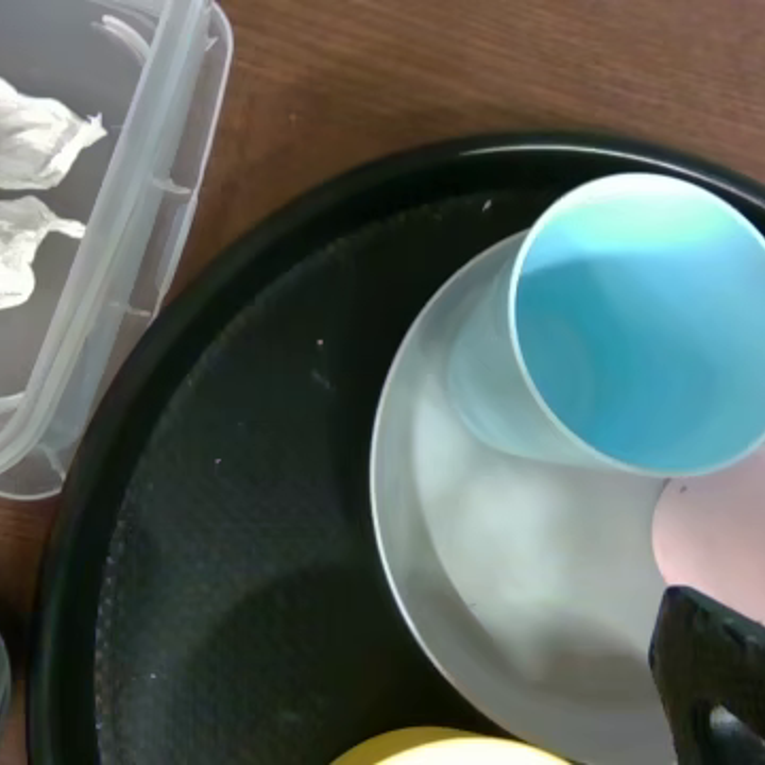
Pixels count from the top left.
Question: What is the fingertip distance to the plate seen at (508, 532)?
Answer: 16.6 cm

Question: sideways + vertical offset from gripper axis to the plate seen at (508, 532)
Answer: right 6.6 cm; down 8.3 cm

